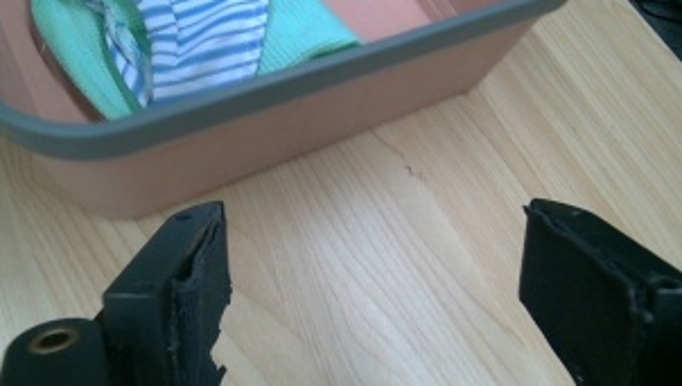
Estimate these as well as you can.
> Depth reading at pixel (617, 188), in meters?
about 0.298 m
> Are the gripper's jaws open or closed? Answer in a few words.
They are open
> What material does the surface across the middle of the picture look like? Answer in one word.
Wood
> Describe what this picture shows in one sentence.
Two black gripper jaws are held apart over a light wood-grain surface, next to a pink bin with a grey rim that holds green and blue-and-white striped fabric.
